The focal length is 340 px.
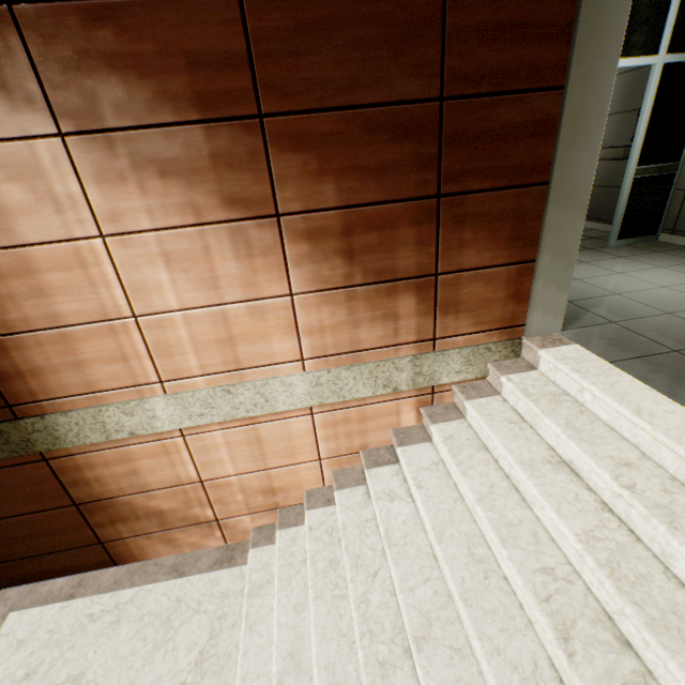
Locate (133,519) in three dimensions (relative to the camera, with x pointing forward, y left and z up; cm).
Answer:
(295, 180, -153)

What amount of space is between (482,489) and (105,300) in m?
2.61

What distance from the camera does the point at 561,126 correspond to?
2033mm

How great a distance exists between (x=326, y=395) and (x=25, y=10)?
254 cm

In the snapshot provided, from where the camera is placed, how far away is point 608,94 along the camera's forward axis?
200 cm

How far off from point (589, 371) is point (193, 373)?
265cm

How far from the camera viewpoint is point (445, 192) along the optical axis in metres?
2.13

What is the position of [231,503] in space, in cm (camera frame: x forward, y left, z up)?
(304, 98, -143)

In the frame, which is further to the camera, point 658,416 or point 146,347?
point 146,347

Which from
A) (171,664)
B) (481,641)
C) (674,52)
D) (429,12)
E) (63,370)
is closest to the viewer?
(481,641)

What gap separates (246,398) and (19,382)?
1459mm

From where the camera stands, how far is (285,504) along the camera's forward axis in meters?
3.14

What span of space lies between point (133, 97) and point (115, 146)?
254 mm

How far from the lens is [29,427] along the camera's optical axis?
2.39 metres

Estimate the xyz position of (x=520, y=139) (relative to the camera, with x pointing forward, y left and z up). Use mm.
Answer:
(2061, -1072, 1220)

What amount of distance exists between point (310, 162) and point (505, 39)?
121 cm

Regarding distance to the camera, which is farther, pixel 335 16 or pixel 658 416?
pixel 658 416

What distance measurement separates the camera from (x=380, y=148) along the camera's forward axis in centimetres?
197

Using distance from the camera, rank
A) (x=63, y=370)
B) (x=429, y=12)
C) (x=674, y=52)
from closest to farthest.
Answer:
1. (x=429, y=12)
2. (x=63, y=370)
3. (x=674, y=52)

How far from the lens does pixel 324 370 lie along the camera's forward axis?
2539mm

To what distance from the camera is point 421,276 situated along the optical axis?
2.35 m

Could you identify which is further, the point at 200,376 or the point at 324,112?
the point at 200,376

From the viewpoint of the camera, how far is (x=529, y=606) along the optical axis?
164cm
